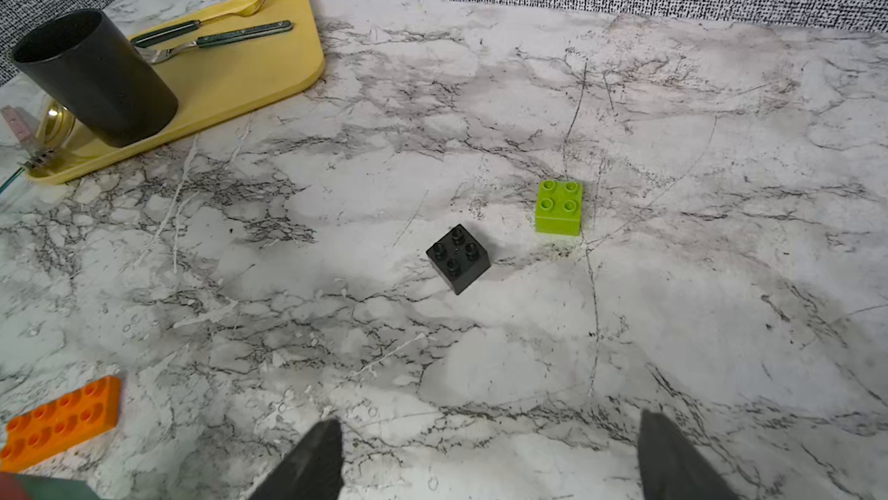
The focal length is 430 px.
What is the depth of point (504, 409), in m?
0.26
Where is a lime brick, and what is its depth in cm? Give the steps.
Pixel: (559, 194)
Edges: (557, 233), (559, 181)
Size in pixels = √((559 − 557)² + (233 − 181)²) = 52 px
Real size ≈ 3.7 cm
Distance from the camera = focal length × real size / size in pixels = 430 × 3.7 / 52 = 30.6 cm
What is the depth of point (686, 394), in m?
0.25
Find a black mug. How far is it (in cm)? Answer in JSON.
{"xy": [78, 59], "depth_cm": 37.6}
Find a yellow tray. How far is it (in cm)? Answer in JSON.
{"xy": [228, 80], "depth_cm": 48.4}
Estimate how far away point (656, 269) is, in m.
0.29
